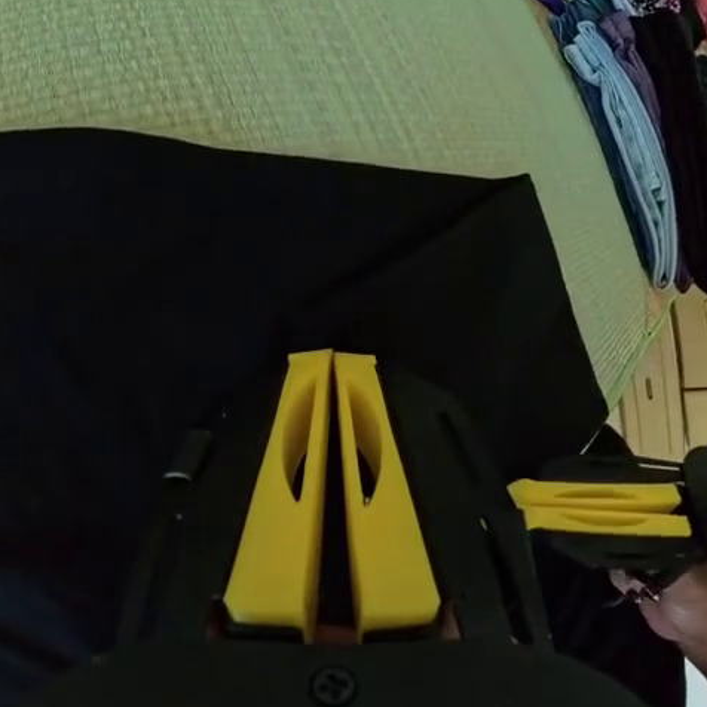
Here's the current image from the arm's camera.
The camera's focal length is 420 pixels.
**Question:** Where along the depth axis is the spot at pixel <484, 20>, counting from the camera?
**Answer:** About 367 millimetres

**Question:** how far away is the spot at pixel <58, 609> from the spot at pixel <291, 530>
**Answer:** About 127 millimetres

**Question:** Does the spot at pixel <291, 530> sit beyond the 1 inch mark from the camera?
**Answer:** Yes

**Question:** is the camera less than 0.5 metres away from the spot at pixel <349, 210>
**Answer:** Yes

